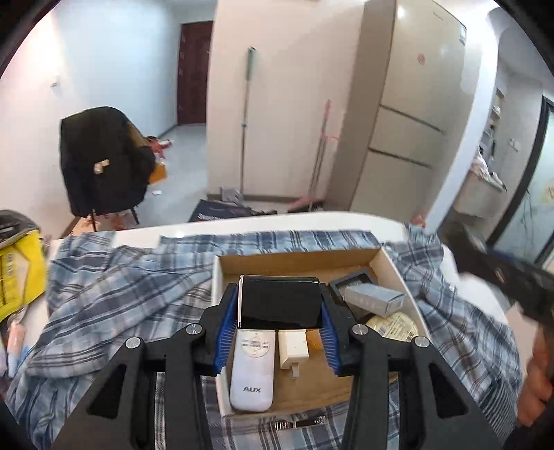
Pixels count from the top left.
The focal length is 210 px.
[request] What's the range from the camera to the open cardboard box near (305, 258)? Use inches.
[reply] 10.9in
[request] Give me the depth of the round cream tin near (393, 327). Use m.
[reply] 0.192m
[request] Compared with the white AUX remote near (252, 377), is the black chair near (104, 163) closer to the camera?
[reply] no
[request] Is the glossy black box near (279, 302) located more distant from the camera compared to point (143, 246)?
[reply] no
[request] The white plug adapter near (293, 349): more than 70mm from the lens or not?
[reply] yes
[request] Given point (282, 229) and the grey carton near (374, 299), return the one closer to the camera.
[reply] the grey carton near (374, 299)
